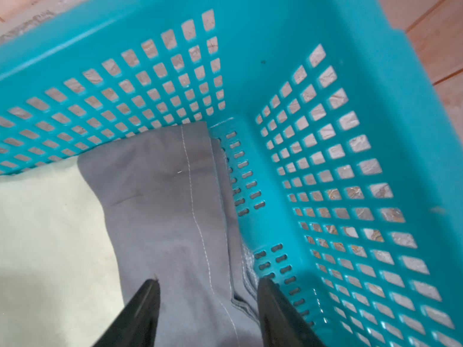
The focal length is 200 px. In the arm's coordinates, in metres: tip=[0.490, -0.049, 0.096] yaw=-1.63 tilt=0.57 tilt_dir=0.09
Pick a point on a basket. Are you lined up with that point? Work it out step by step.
Basket: pixel (369, 154)
Going straight down, the gripper lands at: (222, 253)
Offset right in the image ≈ 0.068 m
Offset up in the image ≈ 0.059 m
Image right, in the arm's axes = (cos(yaw), sin(yaw)) = (cos(-1.63), sin(-1.63)) = (-0.059, -0.998)
Image up, in the arm's axes = (-sin(yaw), cos(yaw)) = (0.998, -0.059)
Move = offset right × image right + offset up × image up = 0.068 × (-0.059, -0.998) + 0.059 × (0.998, -0.059) = (0.055, -0.071) m
Target = tip + move = (0.490, -0.049) + (0.055, -0.071) = (0.545, -0.120) m
Distance to move = √(0.055² + (-0.071)²) = 0.090 m
Lined up (within 0.02 m)? 0.090 ≥ 0.02, so no
